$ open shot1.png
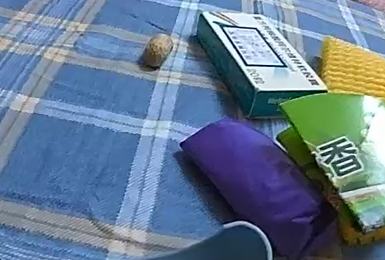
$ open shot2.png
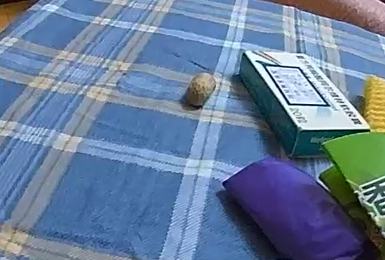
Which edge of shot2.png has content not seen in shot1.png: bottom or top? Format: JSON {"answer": "top"}
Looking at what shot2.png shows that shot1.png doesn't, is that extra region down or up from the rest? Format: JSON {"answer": "up"}
